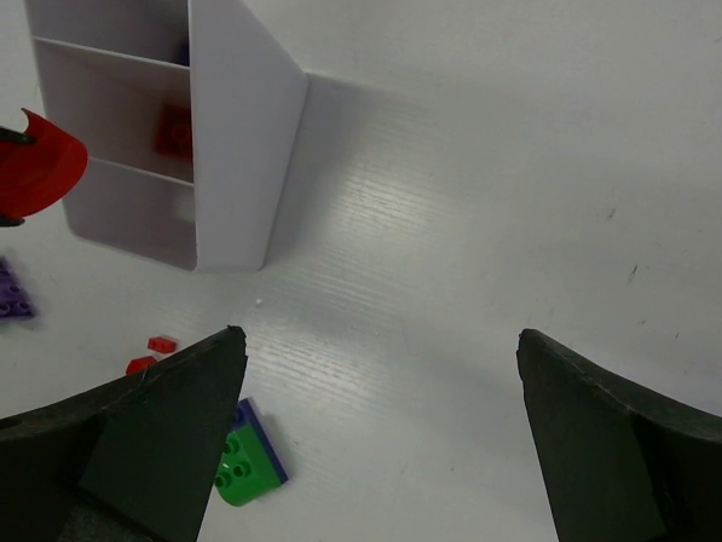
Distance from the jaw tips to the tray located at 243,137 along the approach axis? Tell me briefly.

The gripper's remaining advance to be level with the tray located at 243,137 is 146 mm.

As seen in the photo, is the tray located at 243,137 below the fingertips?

No.

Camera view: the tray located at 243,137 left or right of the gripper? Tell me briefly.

To bring the tool in line with the tray located at 243,137, nudge it left.

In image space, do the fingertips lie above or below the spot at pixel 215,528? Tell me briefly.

The fingertips appear above the spot at pixel 215,528 in the image.

